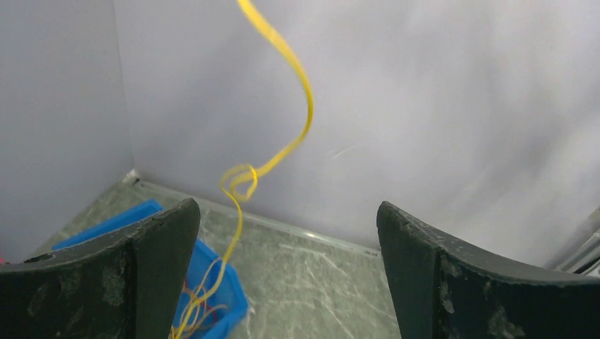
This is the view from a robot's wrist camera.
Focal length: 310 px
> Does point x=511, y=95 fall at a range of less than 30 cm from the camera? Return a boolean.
False
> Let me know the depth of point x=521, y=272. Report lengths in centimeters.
About 6.6 cm.
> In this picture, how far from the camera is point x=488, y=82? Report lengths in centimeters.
About 48.5 cm.
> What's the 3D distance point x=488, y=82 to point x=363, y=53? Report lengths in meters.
About 0.206 m.
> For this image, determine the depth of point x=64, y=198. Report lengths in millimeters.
About 549 mm.
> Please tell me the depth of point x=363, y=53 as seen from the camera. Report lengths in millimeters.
About 495 mm.
